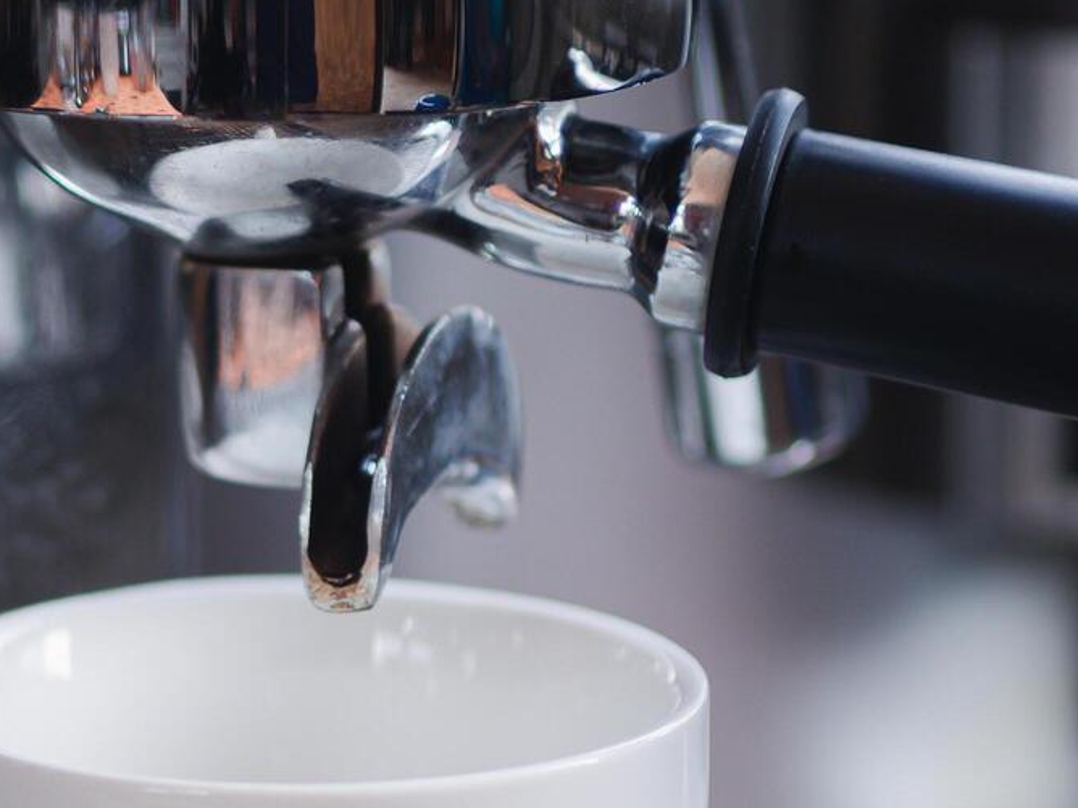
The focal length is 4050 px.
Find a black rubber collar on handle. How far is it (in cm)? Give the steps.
Pixel: (747, 233)
Endpoints: (717, 376), (783, 86)
Span in pixels = √((783 − 717)² + (376 − 86)²) = 297 px
Physical span ≈ 2.9 cm
Distance = focal length × physical span ÷ span in pixels = 4050 × 2.9 ÷ 297 = 39.5 cm
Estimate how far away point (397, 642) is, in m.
0.475
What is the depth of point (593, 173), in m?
0.415
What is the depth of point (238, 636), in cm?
48.0
